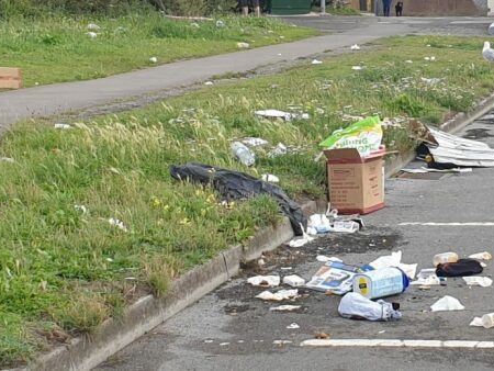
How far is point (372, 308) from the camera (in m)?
6.742
